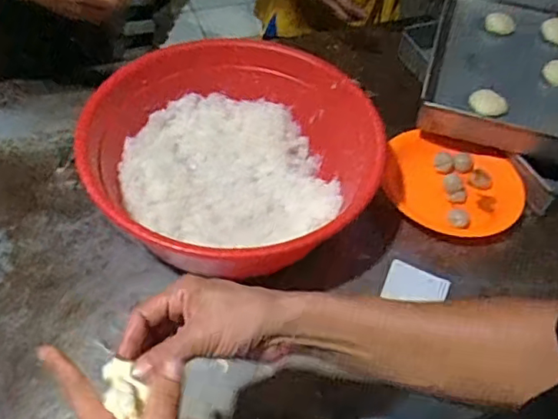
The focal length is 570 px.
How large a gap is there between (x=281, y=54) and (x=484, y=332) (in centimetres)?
62.1

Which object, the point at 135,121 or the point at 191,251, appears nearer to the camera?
the point at 191,251

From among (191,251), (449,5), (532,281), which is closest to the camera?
(191,251)

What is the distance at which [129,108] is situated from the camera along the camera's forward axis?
0.894m

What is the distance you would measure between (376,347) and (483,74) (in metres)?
0.951

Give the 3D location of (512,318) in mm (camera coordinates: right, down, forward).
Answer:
(182, 85, 459)

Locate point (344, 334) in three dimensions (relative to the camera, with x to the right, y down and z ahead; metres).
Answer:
(0.052, 0.099, 0.459)

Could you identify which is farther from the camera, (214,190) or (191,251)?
(214,190)

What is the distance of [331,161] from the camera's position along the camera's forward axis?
931mm

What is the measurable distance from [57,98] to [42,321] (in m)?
0.467

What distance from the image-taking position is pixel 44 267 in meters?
0.806

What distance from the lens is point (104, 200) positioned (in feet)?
2.354

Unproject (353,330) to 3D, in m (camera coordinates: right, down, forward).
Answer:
(0.058, 0.096, 0.459)

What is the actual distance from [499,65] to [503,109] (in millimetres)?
292

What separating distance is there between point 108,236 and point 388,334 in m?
0.521

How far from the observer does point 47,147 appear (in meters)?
0.952

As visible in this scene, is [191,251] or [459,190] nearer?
[191,251]

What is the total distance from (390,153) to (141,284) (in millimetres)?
439

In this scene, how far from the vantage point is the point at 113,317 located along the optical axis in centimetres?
76.5

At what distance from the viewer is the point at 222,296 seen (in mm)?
457

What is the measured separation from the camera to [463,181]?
0.932m

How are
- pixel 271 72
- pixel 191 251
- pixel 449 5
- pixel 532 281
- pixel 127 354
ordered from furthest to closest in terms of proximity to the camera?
pixel 449 5
pixel 271 72
pixel 532 281
pixel 191 251
pixel 127 354

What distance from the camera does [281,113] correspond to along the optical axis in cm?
96.1
